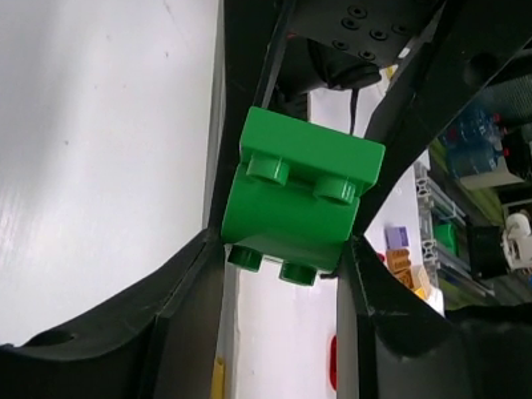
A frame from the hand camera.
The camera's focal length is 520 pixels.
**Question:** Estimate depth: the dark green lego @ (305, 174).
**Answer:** Estimated at 4.9 inches.

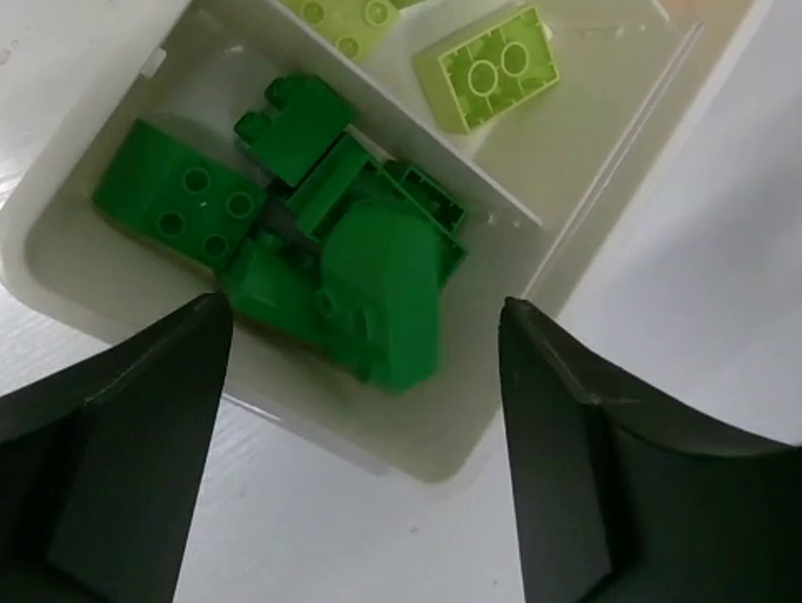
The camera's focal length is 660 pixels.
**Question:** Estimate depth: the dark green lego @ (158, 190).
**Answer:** Estimated at 8.1 inches.

